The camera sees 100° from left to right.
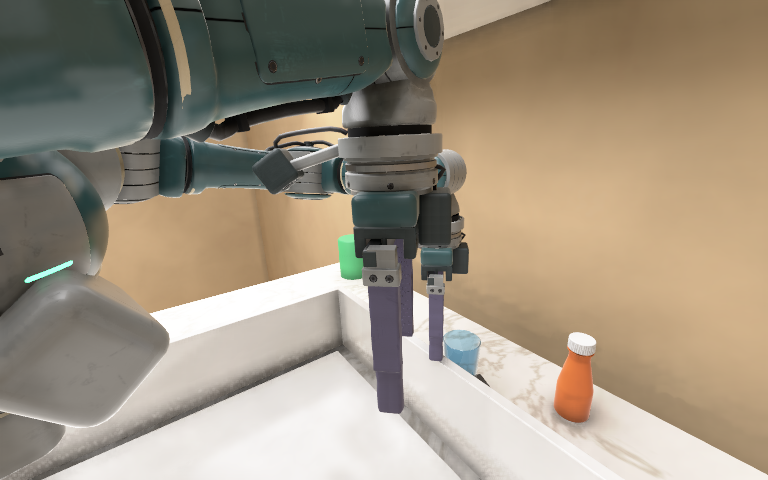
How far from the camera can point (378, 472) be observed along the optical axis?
0.407 metres

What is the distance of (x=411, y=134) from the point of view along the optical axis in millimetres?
186

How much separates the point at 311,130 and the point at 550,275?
0.656 metres

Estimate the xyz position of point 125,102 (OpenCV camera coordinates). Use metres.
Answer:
(-0.064, -0.034, 0.080)

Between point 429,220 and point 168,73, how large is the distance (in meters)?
0.157

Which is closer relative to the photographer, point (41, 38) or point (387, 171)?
point (41, 38)

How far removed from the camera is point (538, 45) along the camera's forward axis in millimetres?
629

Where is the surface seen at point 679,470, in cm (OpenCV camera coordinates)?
(37.3, 29.1, 40.7)

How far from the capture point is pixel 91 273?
25.1 cm

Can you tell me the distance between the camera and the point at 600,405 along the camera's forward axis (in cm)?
50.8

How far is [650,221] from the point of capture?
54.1cm

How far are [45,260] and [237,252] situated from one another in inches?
104.28

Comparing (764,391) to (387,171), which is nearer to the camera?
(387,171)

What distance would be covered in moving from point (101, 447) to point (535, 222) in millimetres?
851

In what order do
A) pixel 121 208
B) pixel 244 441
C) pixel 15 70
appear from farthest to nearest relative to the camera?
pixel 121 208 > pixel 244 441 > pixel 15 70

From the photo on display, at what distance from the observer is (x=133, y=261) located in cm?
225.6

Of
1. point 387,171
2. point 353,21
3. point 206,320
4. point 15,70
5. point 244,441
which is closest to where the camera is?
point 15,70

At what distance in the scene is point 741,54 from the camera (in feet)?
1.396

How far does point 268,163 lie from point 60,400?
0.178 metres

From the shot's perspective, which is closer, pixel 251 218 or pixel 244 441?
pixel 244 441

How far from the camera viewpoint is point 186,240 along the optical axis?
7.932 ft

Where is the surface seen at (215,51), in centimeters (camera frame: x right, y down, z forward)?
(-5.2, -5.8, 9.9)

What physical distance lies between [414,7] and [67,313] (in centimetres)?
24.9
